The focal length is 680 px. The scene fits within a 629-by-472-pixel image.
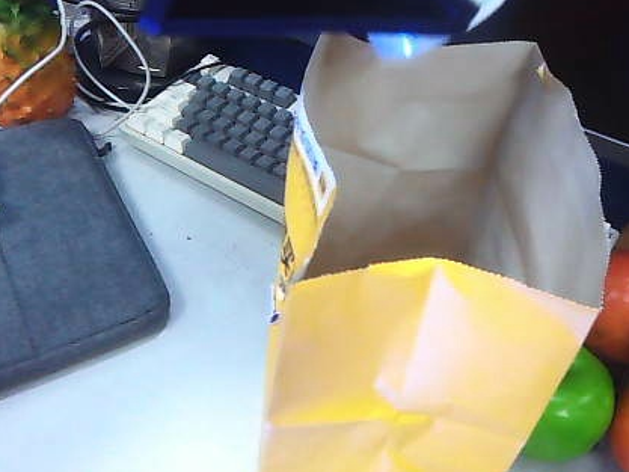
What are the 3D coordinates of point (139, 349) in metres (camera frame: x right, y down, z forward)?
(-0.130, 0.084, 0.511)

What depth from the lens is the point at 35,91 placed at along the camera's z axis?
649 mm

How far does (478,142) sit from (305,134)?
118 mm

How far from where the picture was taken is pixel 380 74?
0.29 m

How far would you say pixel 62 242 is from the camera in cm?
55.0

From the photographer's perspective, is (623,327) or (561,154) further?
(623,327)

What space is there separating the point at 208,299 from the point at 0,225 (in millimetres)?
181

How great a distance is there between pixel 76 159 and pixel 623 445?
49.4 cm

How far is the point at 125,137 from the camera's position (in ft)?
2.18

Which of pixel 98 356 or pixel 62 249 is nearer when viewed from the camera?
pixel 98 356

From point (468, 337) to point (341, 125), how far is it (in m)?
0.13

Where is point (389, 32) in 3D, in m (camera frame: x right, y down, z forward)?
(0.020, -0.054, 0.183)

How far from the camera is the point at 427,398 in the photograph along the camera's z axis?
24.0 centimetres

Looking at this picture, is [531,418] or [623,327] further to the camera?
[623,327]

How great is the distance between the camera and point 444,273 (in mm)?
204

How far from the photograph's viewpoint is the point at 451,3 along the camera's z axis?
17.9cm

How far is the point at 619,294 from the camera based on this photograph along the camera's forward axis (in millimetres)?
454

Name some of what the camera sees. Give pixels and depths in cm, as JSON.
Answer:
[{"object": "bench", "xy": [128, 454], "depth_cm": 45.2}]
